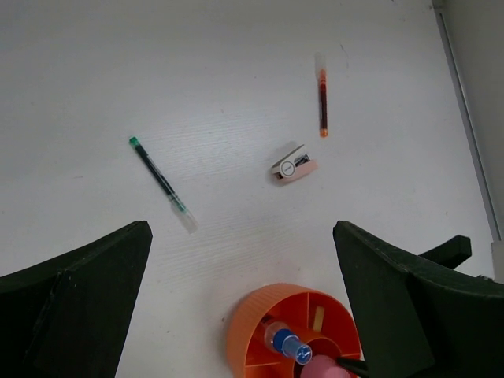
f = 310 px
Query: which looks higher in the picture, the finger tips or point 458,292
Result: In the picture, the finger tips appear higher than point 458,292.
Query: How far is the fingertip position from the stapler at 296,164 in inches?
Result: Close to 12.2 inches.
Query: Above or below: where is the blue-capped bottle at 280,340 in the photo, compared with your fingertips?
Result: The blue-capped bottle at 280,340 appears below the fingertips in the photo.
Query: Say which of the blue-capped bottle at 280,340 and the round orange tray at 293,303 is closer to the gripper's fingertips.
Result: It's the blue-capped bottle that's closer.
